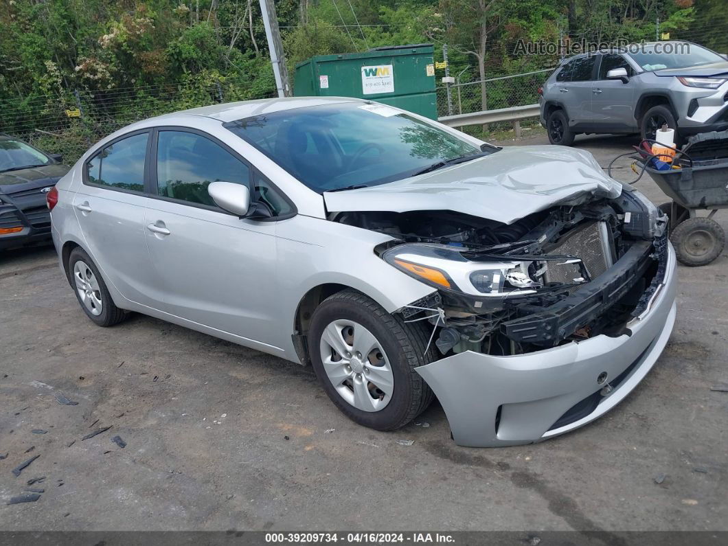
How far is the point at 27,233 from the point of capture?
8375 mm

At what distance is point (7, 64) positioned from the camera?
17172 millimetres

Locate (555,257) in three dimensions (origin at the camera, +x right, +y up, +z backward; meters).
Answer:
(0.94, 0.07, -3.34)

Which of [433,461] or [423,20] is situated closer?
[433,461]

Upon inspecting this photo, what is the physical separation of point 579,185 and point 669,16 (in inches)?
840

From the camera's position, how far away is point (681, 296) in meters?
5.05

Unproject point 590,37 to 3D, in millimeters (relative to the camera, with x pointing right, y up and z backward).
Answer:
(6802, 7081, -20407)

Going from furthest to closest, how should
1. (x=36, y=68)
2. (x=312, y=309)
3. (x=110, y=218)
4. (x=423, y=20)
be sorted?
1. (x=423, y=20)
2. (x=36, y=68)
3. (x=110, y=218)
4. (x=312, y=309)

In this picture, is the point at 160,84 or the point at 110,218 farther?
the point at 160,84

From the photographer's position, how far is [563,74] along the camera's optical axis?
12.8 meters

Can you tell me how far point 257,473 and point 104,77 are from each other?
15973mm

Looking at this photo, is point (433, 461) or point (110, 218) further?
point (110, 218)

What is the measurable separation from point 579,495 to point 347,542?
102cm

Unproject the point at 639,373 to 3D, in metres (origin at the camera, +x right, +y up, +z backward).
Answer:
(1.44, -0.53, -3.56)

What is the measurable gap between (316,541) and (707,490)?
167cm

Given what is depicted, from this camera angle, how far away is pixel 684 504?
9.23 feet

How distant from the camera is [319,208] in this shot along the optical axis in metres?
3.70

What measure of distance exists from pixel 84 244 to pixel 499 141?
36.3ft

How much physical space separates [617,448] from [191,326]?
9.35ft

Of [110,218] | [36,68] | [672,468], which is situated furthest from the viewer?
[36,68]

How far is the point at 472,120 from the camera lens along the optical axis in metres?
14.8

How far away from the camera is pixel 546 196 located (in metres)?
3.44

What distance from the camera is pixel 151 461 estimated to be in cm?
363
